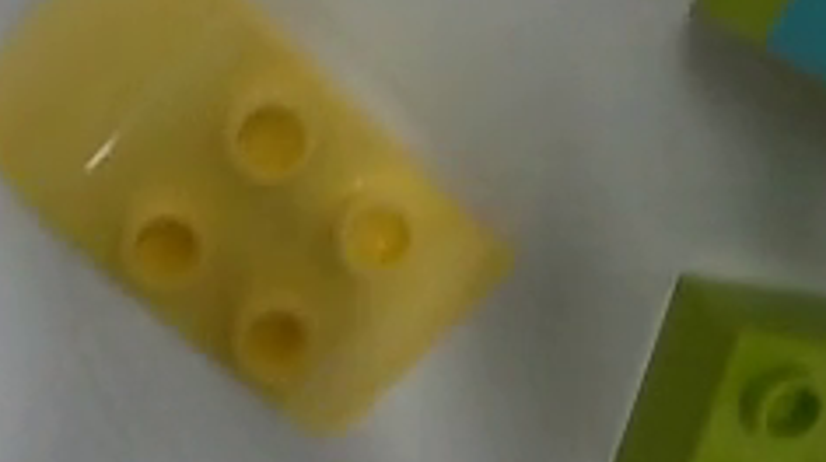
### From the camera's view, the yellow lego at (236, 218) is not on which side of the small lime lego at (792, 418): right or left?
right

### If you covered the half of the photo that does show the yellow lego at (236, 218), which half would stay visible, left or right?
right

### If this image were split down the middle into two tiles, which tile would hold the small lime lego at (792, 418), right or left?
right

